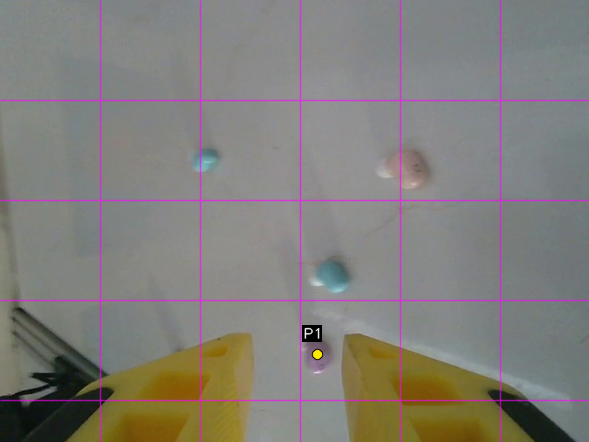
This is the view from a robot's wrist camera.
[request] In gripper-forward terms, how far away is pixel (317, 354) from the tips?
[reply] 4.4 in
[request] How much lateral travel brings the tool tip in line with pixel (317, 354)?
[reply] 0.6 in to the right
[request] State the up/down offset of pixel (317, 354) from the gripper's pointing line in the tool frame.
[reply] 4.8 in down
